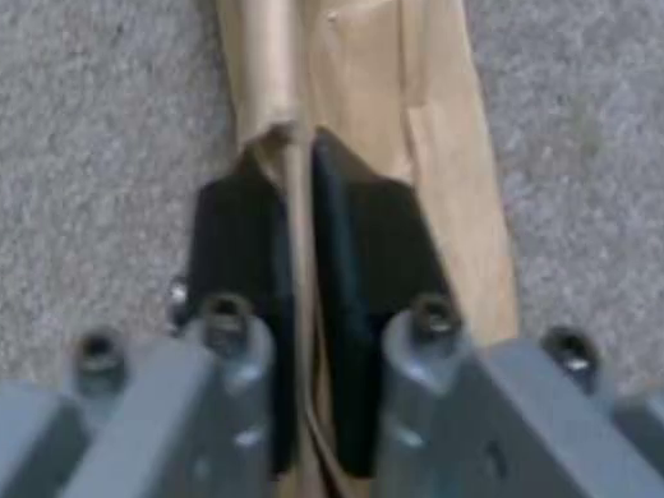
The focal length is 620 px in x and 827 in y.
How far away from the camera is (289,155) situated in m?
0.130

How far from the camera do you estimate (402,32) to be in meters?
0.162

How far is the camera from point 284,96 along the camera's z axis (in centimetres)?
13.0

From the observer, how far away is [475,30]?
0.540 feet

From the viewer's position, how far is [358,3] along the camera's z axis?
161mm

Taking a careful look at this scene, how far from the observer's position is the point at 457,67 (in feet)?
0.537

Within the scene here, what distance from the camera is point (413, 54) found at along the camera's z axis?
0.532ft
